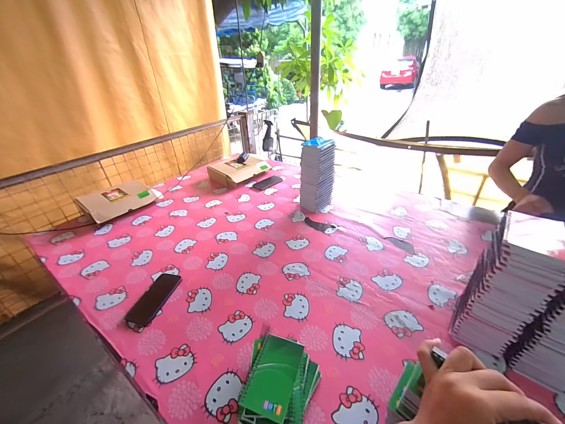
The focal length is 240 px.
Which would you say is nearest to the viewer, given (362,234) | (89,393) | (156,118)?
(362,234)

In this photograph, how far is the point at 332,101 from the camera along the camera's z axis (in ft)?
8.206

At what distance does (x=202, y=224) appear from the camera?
1.023 metres

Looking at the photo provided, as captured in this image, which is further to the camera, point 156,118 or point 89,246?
point 156,118

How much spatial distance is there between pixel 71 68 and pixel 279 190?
120.9 cm

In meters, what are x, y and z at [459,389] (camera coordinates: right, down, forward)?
(0.165, 0.165, 0.226)

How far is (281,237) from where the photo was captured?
0.932 metres

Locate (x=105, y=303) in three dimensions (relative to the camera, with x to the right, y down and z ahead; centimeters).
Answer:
(-50.9, 26.2, 69.8)

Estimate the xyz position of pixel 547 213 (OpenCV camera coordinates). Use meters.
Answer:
(0.880, 0.004, 0.807)

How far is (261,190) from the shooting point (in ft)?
4.197

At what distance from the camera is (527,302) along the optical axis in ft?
1.461

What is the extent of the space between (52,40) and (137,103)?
441 millimetres

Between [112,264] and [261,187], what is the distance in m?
0.736

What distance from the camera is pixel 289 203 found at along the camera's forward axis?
1.144 m

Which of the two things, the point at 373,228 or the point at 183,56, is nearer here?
the point at 373,228

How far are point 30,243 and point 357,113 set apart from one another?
8.470 feet

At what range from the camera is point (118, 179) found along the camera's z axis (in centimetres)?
127.8

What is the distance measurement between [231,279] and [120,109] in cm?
133.7

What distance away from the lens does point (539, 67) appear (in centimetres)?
128.6

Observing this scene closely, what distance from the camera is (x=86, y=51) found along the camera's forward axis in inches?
48.99

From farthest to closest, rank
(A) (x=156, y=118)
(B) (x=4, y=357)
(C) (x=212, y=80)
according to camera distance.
(C) (x=212, y=80)
(A) (x=156, y=118)
(B) (x=4, y=357)

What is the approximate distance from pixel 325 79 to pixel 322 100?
0.343 meters

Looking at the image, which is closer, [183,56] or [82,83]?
[82,83]
